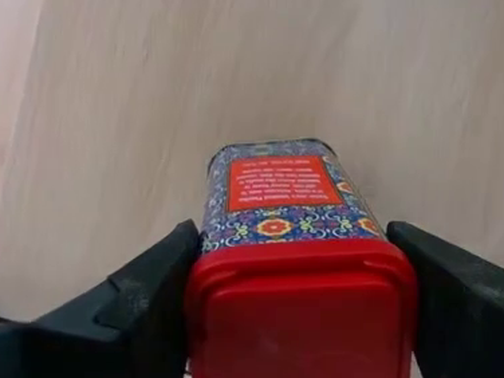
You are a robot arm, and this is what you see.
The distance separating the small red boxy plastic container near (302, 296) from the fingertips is 3.1 centimetres.
